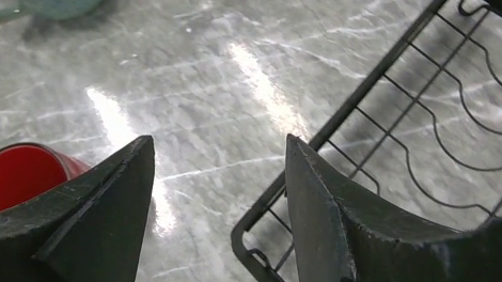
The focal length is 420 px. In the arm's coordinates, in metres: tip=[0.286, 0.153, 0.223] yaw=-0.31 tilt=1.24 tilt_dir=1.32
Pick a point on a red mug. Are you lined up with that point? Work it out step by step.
Red mug: pixel (21, 171)
Where the gripper would land if lowered straight down: (265, 199)
Error right in the image ~ -0.193 m
Error up in the image ~ 0.024 m
Image right, in the arm's axes = (cos(yaw), sin(yaw)) = (cos(-0.31), sin(-0.31)) = (0.952, -0.305)
Image up, in the arm's axes = (-sin(yaw), cos(yaw)) = (0.305, 0.952)
Move = error right * image right + error up * image up = -0.193 * (0.952, -0.305) + 0.024 * (0.305, 0.952) = (-0.176, 0.082) m
New position = tip + move = (0.286, 0.153) + (-0.176, 0.082) = (0.110, 0.235) m
Length of the move = sqrt((-0.176)**2 + 0.082**2) = 0.194 m
Lined up (within 0.02 m)? 0.194 >= 0.02, so no
